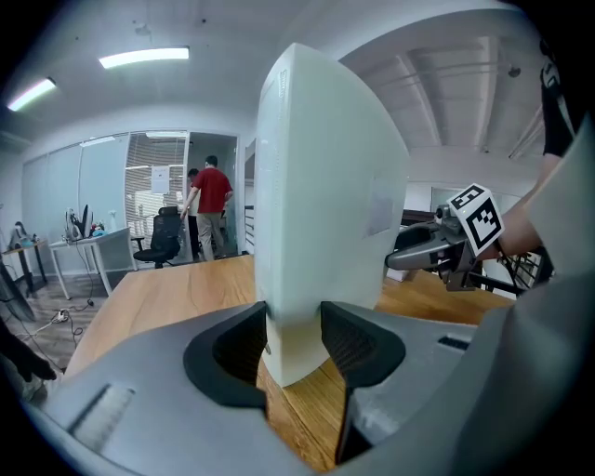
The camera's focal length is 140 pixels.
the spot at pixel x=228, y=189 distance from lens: 205 centimetres
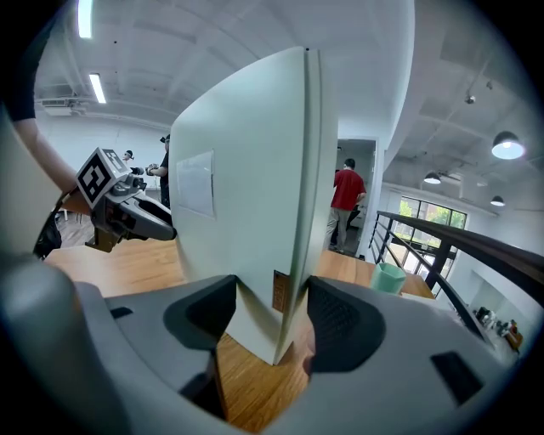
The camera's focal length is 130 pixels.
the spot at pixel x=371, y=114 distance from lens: 179 centimetres
